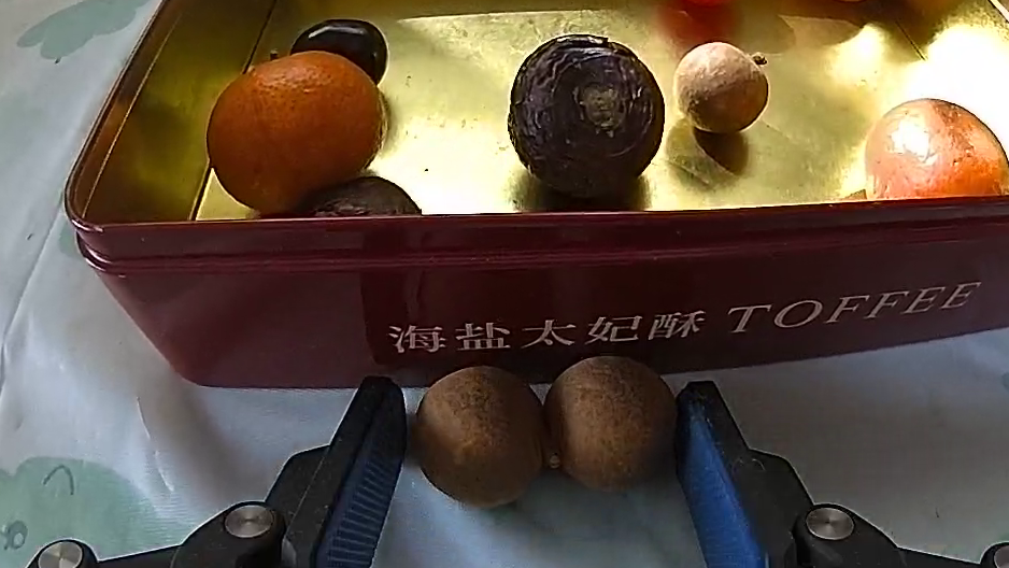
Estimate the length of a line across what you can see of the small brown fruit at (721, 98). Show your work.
Real span ~ 2.5 cm
Edge pixels: (721, 42), (721, 136)
Apparent span = 136 - 42 = 94 px
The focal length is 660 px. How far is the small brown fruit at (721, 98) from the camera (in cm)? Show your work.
Distance from the camera = focal length * real span / apparent span = 660 * 2.5 / 94 = 17.6 cm
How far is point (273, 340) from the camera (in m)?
0.114
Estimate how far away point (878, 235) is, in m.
0.102
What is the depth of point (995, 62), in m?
0.168
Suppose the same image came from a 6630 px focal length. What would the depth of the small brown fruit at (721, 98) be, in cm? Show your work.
Distance from the camera = focal length * real span / apparent span = 6630 * 2.5 / 94 = 176.3 cm
